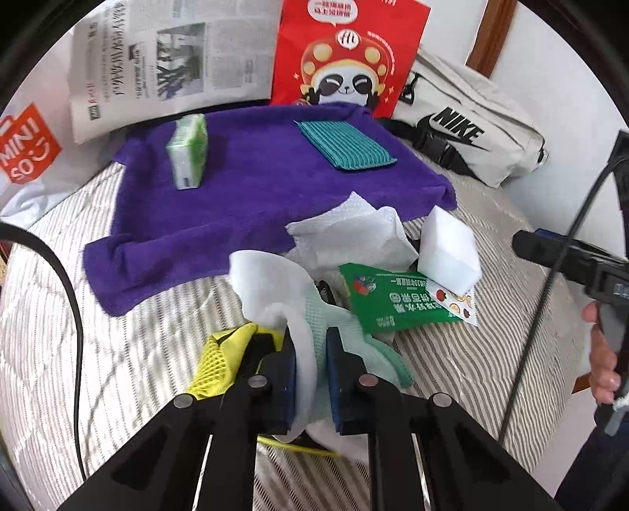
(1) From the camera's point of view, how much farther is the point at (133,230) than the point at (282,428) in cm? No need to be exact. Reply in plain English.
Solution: Seen from the camera, the point at (133,230) lies further off than the point at (282,428) by about 9 centimeters.
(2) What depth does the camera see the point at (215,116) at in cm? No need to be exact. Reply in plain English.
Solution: The camera is separated from the point at (215,116) by 24 centimeters.
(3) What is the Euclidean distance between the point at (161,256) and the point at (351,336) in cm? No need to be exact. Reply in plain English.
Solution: In the real scene, the point at (161,256) and the point at (351,336) are separated by 13 centimeters, point to point.
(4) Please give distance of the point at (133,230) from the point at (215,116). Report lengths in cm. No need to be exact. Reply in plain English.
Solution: From the point at (133,230) to the point at (215,116) it is 19 centimeters.
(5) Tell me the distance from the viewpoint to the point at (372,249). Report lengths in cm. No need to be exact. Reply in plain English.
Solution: From the viewpoint of this photo, the point at (372,249) is 19 centimeters away.
